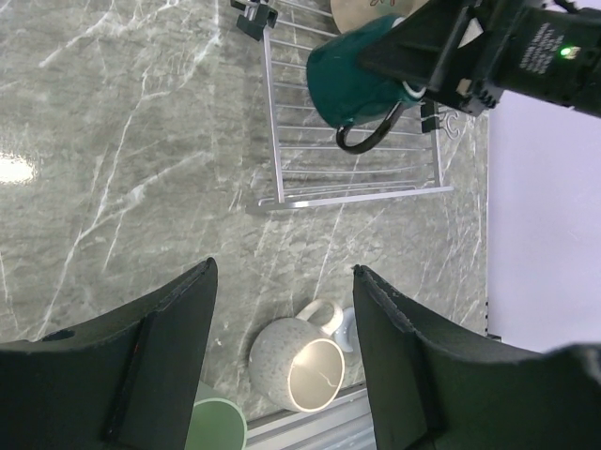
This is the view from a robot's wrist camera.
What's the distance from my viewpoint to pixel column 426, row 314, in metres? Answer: About 0.093 metres.
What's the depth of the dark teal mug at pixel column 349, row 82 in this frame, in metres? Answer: About 0.320 metres from the camera.
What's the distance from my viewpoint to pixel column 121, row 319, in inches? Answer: 3.4 inches.
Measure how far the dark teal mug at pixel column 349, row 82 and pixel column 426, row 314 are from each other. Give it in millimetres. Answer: Approximately 271 millimetres.
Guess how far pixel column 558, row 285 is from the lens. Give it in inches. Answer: That's 29.1 inches.
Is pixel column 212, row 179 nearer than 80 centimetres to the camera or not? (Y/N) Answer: Y.
